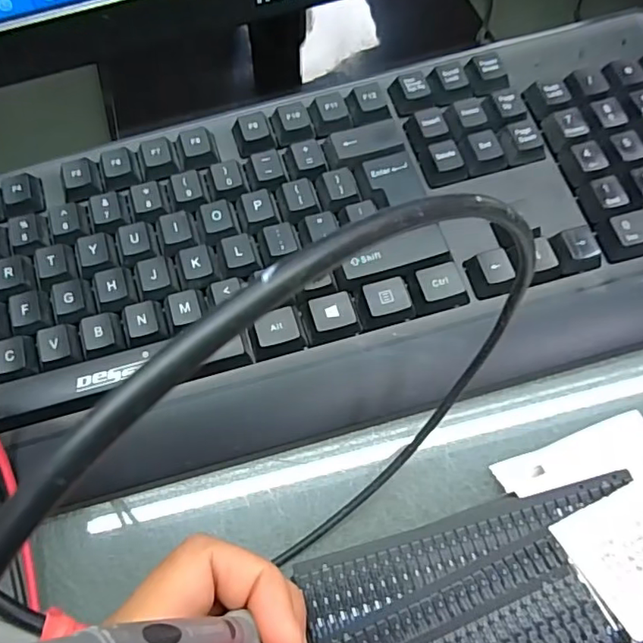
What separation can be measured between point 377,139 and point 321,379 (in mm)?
117

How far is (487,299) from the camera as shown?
247mm

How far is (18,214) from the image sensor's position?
237 millimetres

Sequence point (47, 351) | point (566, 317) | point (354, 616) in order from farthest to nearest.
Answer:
1. point (566, 317)
2. point (47, 351)
3. point (354, 616)

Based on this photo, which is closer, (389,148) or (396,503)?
(396,503)

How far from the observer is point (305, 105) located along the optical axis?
268mm

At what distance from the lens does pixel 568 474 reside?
0.22m

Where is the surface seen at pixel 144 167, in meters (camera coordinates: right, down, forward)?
(-0.085, -0.073, 0.251)

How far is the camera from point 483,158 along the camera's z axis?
264mm

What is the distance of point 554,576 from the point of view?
0.20 metres

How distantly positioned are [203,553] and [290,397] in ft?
0.29

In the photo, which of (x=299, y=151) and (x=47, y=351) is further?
(x=299, y=151)

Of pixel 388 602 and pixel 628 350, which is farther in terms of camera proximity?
pixel 628 350

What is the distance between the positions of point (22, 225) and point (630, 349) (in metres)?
0.28

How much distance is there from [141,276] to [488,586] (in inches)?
7.19

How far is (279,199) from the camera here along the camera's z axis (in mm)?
249

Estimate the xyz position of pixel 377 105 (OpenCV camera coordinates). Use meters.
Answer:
(0.024, -0.103, 0.271)

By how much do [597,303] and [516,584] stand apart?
0.412 ft

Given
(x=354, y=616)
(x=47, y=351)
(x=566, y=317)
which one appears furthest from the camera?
(x=566, y=317)

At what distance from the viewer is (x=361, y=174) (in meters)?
0.26

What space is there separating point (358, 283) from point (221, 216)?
6.9 cm

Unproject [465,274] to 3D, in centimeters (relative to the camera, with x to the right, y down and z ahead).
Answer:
(6.1, -2.0, 25.1)

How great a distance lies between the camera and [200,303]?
9.07 inches
